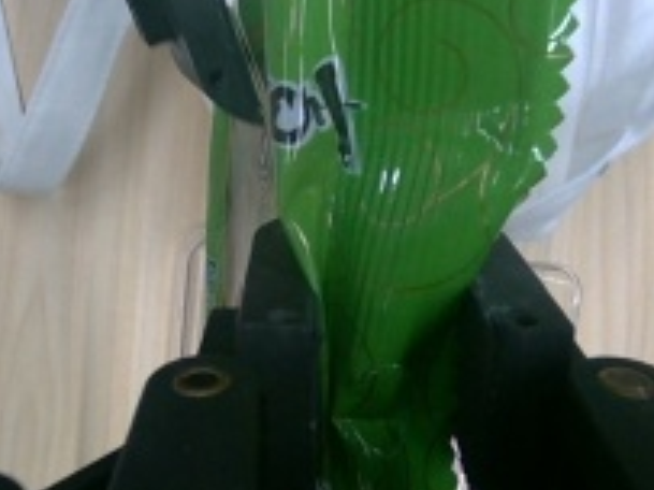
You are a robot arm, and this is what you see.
> Relative to the camera, is the point at [494, 107] nearer than the point at [198, 159]? (Y/N)
Y.
> Relative to the camera, is the point at [27, 91] nearer than the point at [652, 124]? (Y/N)
N.
> Relative to the camera, is the point at [101, 124] nearer than the point at [555, 185]? (Y/N)
N.
> Distance of the point at [262, 369] from the lens in meters?
0.066 metres.
